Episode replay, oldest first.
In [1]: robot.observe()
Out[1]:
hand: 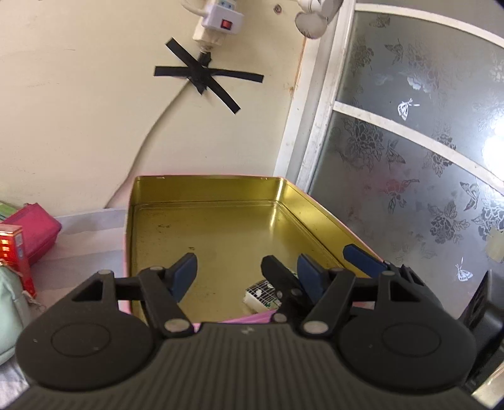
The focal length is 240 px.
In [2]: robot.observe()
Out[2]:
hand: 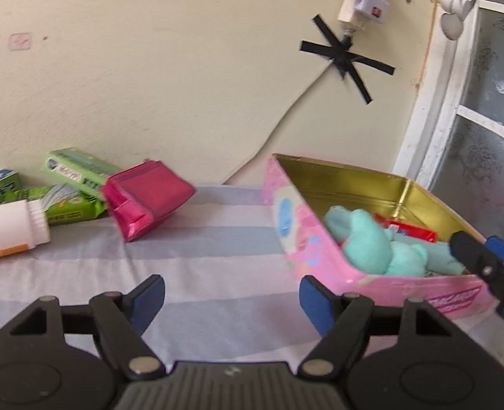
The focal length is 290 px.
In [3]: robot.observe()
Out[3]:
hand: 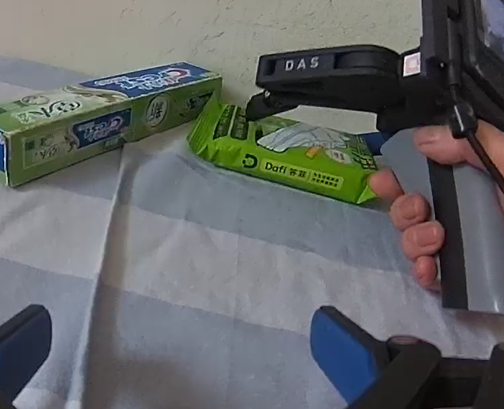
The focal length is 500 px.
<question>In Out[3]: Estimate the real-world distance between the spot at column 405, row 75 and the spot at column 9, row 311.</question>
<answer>21.9 cm</answer>
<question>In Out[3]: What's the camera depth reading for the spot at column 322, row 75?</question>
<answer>26.2 cm</answer>
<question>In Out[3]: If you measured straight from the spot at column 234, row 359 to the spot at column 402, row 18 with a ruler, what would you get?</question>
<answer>30.6 cm</answer>
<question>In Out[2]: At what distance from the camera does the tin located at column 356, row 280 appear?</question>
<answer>21.2 cm</answer>
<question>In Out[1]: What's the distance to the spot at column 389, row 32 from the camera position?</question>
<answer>33.7 cm</answer>
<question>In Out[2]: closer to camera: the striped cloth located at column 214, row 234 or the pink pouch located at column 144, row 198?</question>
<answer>the pink pouch</answer>
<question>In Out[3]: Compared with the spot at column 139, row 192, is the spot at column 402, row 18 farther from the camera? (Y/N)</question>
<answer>Y</answer>
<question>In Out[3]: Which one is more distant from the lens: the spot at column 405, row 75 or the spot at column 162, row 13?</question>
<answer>the spot at column 162, row 13</answer>
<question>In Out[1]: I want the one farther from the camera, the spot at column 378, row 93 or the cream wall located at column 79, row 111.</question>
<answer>the spot at column 378, row 93</answer>
